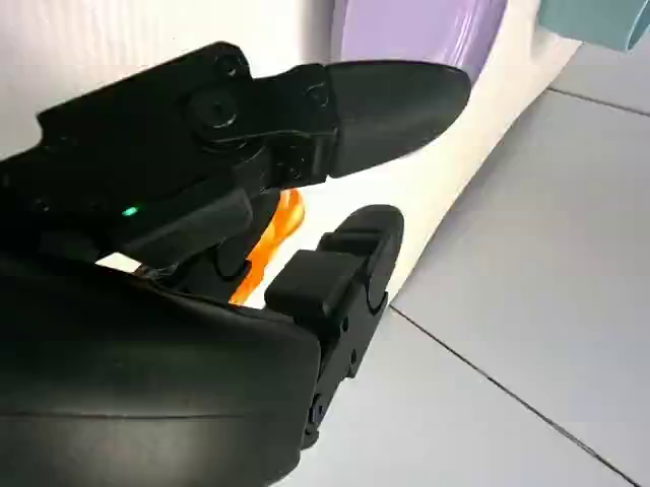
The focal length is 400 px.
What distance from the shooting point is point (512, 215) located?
649mm

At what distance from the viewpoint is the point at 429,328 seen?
63.7 centimetres

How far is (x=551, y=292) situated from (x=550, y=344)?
0.076 meters

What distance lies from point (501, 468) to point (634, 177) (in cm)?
46.3

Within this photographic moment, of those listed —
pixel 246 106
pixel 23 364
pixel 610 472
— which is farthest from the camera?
pixel 610 472

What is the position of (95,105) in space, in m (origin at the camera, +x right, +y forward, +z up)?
(-0.035, 0.061, 0.022)

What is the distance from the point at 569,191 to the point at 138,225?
70.3cm

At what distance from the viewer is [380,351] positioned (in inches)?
25.49

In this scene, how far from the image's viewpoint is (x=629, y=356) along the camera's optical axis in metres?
0.525

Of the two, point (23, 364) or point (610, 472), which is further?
point (610, 472)

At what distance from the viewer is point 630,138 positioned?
60.0 cm

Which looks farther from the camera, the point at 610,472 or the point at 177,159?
the point at 610,472

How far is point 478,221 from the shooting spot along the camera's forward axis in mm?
670

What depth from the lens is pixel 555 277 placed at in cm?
59.0

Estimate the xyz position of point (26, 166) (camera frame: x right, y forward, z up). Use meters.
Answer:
(-0.044, 0.058, 0.012)

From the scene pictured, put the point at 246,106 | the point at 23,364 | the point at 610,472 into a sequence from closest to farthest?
the point at 23,364 → the point at 246,106 → the point at 610,472

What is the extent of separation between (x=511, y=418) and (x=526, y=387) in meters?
0.049

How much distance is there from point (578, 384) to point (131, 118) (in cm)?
64.0

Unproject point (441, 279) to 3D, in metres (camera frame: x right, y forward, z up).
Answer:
(0.192, 0.661, -0.053)

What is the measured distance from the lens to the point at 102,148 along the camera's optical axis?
0.060 metres

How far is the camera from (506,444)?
54.1 centimetres

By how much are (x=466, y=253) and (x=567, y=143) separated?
24.2 centimetres
